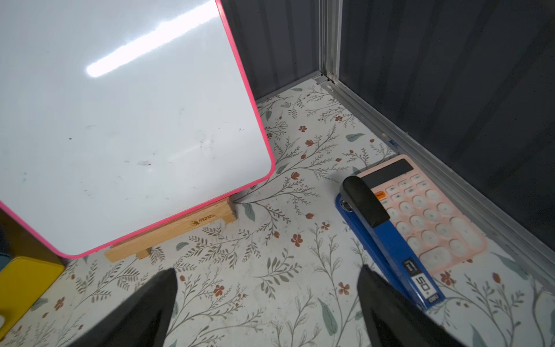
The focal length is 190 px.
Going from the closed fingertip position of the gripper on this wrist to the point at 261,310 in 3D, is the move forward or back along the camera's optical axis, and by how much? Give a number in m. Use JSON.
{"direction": "forward", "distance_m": 0.154}

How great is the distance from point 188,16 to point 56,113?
177mm

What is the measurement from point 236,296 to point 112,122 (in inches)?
10.12

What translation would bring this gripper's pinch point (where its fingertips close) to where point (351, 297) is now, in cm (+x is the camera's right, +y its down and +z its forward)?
(9.9, 9.4, 14.0)

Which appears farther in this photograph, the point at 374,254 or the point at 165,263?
the point at 165,263

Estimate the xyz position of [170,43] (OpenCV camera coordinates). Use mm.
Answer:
(-107, -128, 211)

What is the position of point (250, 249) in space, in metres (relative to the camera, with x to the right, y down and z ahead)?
(-0.028, 0.112, 0.294)

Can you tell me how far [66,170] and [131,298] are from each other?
261 mm

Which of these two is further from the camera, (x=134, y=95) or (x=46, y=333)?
(x=46, y=333)

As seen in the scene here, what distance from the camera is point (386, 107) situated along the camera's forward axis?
0.421m

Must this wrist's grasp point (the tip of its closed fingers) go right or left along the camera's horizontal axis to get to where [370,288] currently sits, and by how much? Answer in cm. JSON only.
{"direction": "right", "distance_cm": 4.8}

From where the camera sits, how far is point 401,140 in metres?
0.382

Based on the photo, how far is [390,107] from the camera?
41.1 centimetres

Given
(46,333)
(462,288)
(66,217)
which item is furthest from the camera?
(46,333)

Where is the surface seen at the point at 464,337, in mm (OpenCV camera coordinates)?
(197, 157, 196)

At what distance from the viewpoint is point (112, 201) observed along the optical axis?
26.6 centimetres

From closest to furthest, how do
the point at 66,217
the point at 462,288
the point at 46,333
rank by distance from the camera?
the point at 462,288, the point at 66,217, the point at 46,333

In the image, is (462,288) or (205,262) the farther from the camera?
(205,262)

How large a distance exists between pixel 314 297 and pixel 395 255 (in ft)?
0.351

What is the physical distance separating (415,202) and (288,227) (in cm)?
17.7

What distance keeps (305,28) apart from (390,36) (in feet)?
0.636

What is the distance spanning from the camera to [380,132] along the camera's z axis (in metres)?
0.406

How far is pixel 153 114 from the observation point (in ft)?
0.767

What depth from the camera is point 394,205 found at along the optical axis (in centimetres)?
26.6

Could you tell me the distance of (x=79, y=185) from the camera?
9.85 inches

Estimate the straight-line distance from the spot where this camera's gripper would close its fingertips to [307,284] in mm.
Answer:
187

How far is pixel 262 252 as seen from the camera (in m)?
0.288
